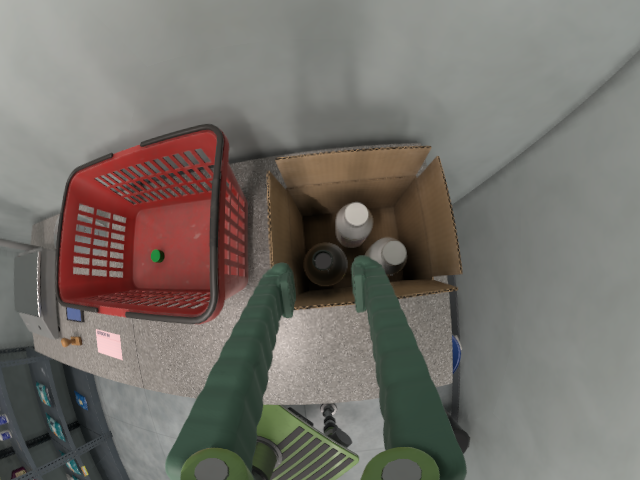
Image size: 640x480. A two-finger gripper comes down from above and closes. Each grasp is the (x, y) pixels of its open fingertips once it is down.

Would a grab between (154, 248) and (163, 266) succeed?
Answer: Yes

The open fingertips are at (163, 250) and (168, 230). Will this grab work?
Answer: No

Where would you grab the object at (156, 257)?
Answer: [[158, 266], [161, 245]]

